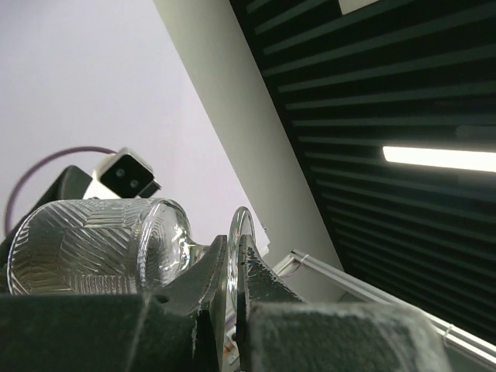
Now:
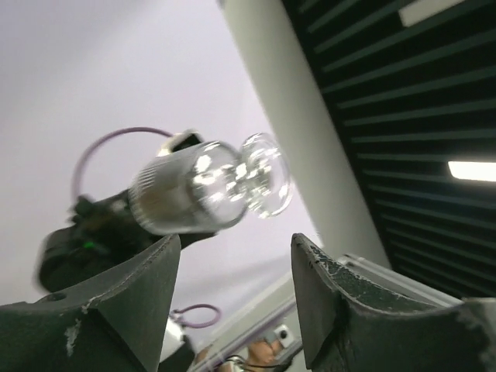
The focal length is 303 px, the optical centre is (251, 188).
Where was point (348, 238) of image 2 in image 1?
[292, 218]
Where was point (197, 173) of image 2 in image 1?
moved
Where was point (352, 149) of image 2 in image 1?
[293, 132]
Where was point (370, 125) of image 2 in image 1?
[310, 110]
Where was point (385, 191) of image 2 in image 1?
[326, 172]
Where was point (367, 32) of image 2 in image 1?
[307, 17]
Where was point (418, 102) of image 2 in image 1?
[354, 89]
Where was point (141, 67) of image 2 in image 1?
[58, 65]
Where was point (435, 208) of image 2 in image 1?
[370, 188]
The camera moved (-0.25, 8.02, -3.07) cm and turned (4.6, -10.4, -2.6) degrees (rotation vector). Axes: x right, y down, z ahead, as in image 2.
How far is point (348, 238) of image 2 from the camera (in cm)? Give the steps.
In image 1: (292, 218)
Lens distortion: small
Corrected for the turn = (292, 218) rotated by (-4.6, 10.4, 2.6) degrees = (349, 248)
Shift in y = 248 − 238 = 10 px
Pixels from centre = 248 − 188 = 60 px
Depth = (focal length × move down − pixels from centre × move ahead) ÷ shift = (303 × 8.02 − 60 × (-3.07)) ÷ 10 = (2430.06 − (-184.2)) ÷ 10 = 2614.26 ÷ 10 = 261.4 cm
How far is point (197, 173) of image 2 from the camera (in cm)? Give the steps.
In image 1: it moved, so can't triangulate
Depth by eye ≈ 23.4 cm
